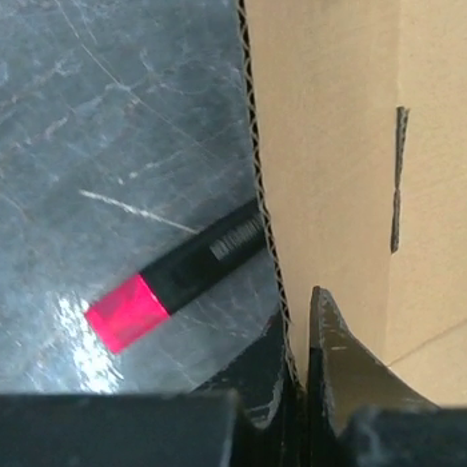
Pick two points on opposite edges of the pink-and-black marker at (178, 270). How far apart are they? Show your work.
Actual size ~ 2.6 cm
Opposite edges: (166, 253), (196, 296)
Size in the image = sqrt((196 - 166)**2 + (296 - 253)**2) = 52 px
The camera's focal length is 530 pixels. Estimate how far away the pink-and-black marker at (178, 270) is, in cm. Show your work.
Depth = focal length * actual size / size in the image = 530 * 2.6 / 52 = 26.5 cm
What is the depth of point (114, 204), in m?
0.265
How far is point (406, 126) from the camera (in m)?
0.198
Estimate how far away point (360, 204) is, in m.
0.200
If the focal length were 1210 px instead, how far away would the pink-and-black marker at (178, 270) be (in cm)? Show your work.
Depth = focal length * actual size / size in the image = 1210 * 2.6 / 52 = 60.5 cm
